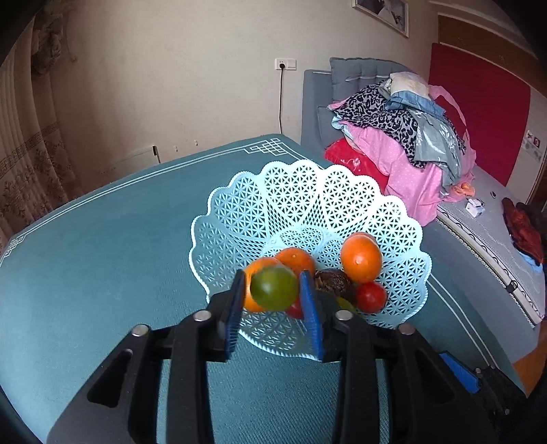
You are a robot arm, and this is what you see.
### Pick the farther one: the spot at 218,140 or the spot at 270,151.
spot at 218,140

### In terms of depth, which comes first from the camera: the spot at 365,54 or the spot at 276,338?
spot at 276,338

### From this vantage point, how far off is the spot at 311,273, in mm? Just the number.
174

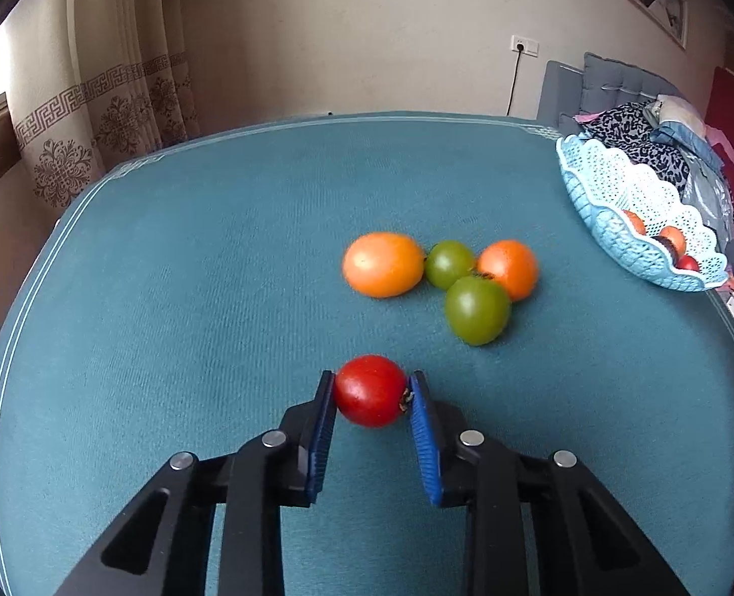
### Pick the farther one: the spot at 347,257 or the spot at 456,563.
spot at 347,257

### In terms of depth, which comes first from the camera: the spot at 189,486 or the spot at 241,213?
spot at 189,486

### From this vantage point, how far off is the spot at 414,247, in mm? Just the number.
167

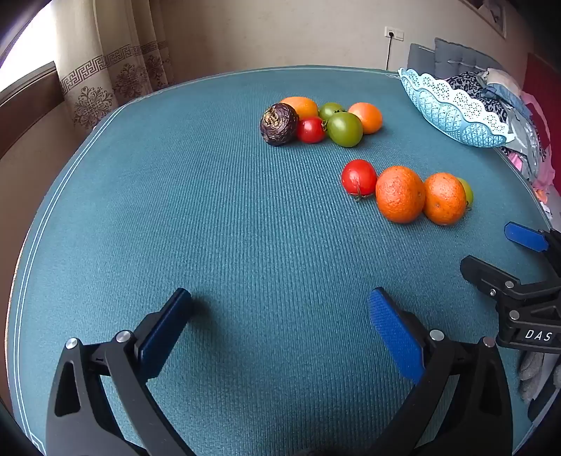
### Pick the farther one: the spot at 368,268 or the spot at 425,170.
spot at 425,170

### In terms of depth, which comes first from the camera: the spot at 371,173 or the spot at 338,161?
spot at 371,173

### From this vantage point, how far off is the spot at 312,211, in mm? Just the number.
143

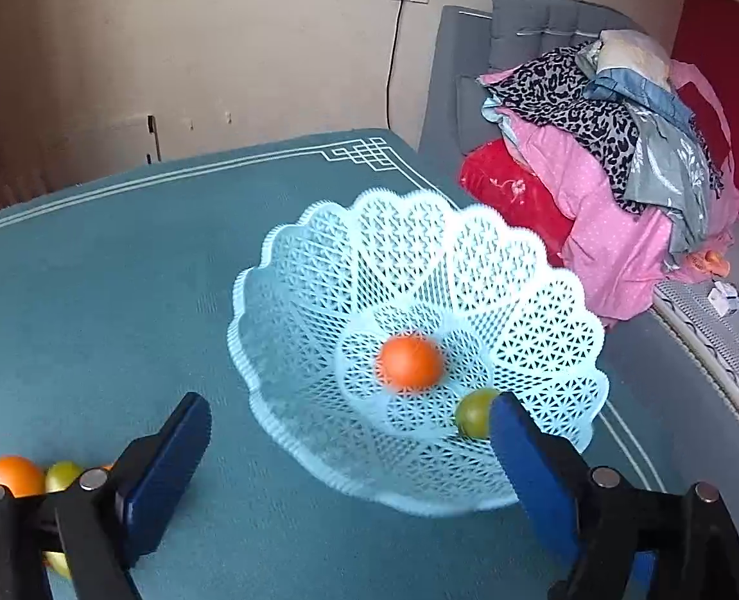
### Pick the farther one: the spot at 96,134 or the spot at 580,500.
spot at 96,134

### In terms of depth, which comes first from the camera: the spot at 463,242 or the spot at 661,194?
spot at 463,242

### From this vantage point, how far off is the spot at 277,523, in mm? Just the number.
177

